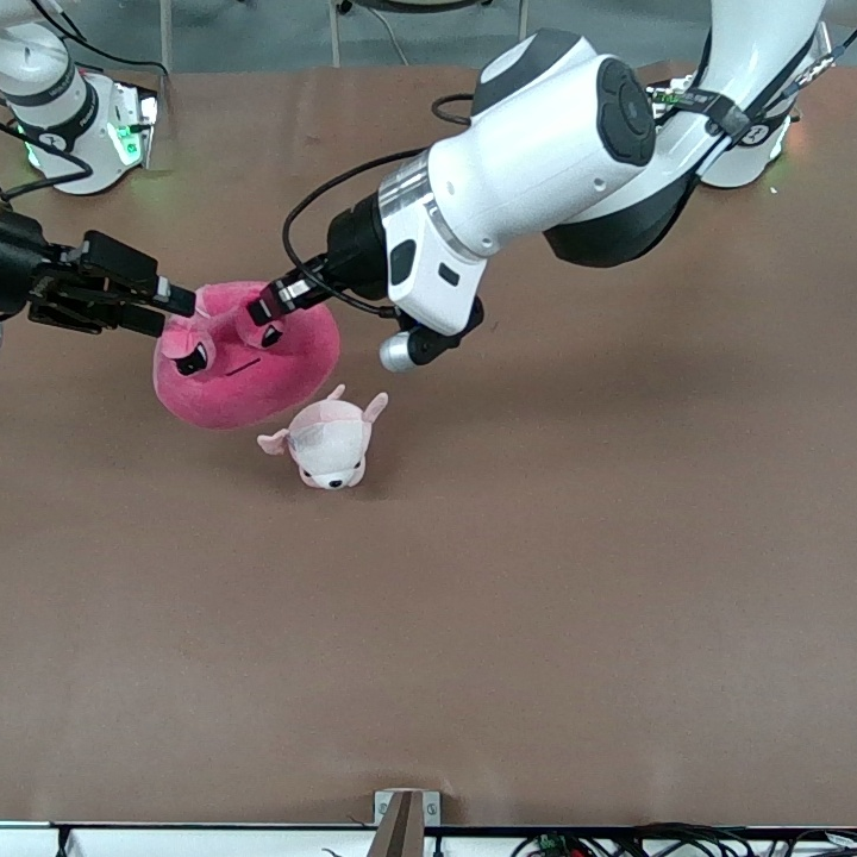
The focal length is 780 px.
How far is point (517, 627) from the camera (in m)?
1.04
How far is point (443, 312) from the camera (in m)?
0.54
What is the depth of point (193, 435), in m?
1.15
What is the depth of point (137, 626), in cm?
104.8
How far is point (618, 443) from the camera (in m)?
1.12
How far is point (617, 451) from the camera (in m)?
1.12
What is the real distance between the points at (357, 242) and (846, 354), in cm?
91.8
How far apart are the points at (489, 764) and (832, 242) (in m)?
0.95
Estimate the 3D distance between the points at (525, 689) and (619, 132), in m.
0.75
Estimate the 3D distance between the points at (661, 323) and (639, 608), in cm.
43.2
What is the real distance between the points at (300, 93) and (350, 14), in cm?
134.1
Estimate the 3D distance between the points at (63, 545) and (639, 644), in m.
0.79
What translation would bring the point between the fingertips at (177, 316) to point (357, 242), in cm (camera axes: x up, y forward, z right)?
4.0, -9.5, 15.8
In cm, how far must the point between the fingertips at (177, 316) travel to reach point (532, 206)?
32.3
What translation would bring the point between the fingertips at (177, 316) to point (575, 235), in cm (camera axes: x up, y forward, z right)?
5.1, -7.1, 32.2
